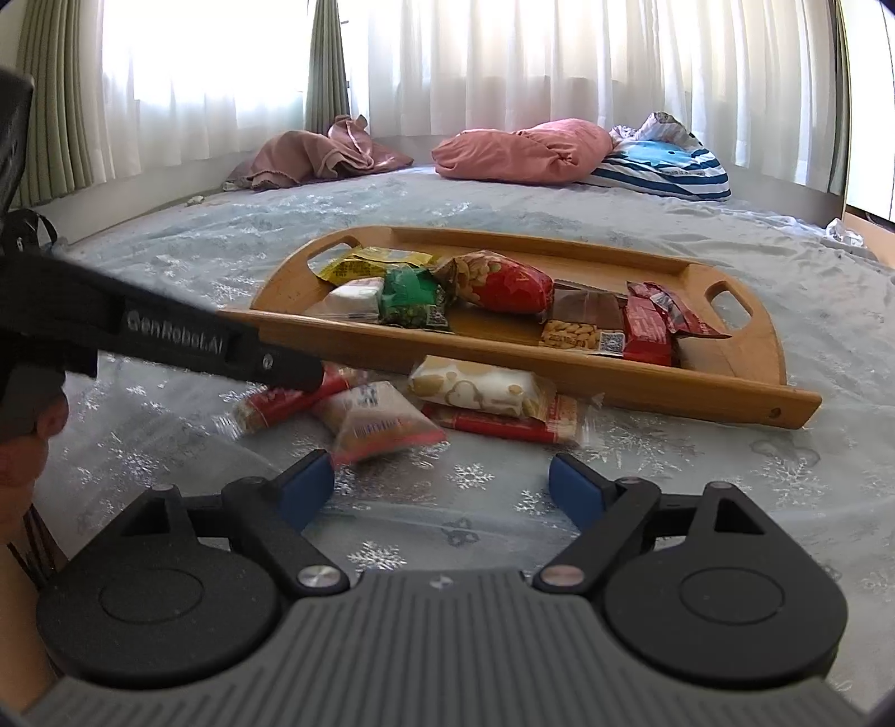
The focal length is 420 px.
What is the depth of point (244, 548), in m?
0.07
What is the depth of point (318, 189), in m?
1.05
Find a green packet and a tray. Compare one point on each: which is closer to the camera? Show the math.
Green packet: at (414, 301), depth ≈ 24.2 cm
Tray: at (731, 379), depth ≈ 17.5 cm
Comparison: 17.5 < 24.2
Closer to the camera: tray
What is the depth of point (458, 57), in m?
1.44
